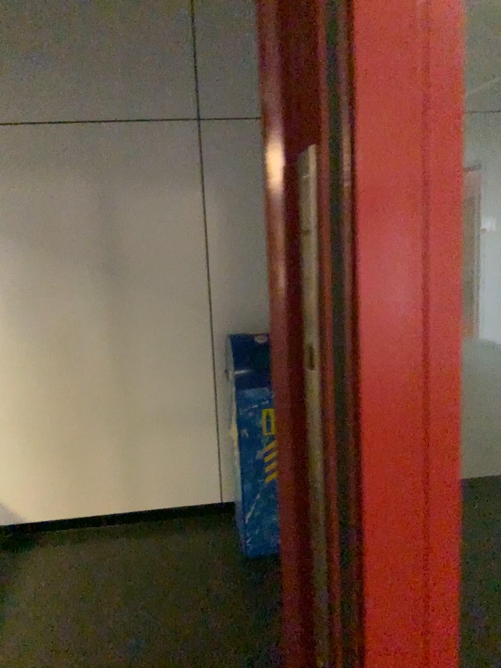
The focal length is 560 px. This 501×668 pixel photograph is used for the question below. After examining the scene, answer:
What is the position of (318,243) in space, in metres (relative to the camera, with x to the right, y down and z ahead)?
(0.04, -0.05, 0.30)

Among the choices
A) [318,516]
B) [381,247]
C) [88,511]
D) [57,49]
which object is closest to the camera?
[381,247]

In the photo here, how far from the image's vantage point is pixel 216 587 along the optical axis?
2.46 m

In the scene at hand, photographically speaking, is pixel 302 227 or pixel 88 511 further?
pixel 88 511

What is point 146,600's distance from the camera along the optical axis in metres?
2.39

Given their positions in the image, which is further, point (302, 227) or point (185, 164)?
point (185, 164)

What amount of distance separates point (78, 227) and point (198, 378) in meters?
1.01

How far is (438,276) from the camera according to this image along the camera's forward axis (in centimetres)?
28

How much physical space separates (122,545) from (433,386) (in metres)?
2.89

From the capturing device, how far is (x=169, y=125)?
2.82 m

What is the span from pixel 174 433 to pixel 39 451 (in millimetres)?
728

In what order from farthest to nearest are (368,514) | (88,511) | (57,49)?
(88,511), (57,49), (368,514)

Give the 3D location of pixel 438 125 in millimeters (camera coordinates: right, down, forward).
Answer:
(91, -96, 267)

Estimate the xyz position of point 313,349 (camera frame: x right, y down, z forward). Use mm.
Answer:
(36, 13, 318)

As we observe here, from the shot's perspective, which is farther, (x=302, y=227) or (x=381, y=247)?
(x=302, y=227)

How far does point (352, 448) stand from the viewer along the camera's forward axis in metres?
0.30

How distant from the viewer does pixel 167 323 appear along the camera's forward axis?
9.75 feet

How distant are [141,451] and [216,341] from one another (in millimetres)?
735

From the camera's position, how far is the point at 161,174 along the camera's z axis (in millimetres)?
2857

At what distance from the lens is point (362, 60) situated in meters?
0.26

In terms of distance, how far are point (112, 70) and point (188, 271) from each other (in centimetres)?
105

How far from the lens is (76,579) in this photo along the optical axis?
101 inches

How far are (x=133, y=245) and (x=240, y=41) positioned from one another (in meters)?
1.15
